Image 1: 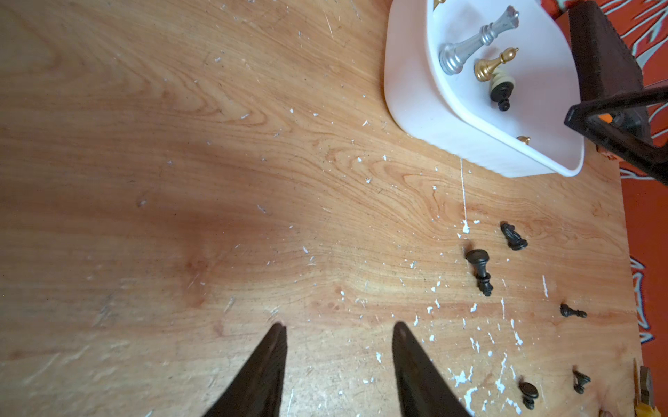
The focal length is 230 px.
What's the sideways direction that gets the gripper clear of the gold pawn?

Left

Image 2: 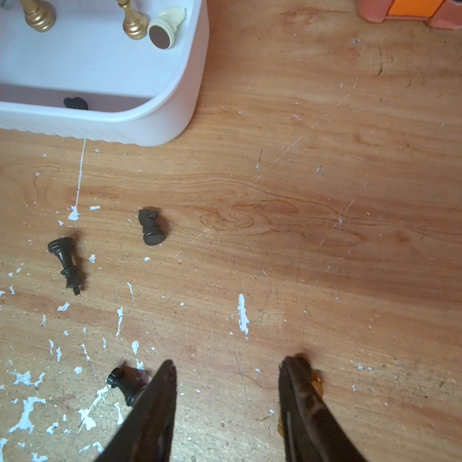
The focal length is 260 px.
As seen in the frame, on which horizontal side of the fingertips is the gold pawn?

Left

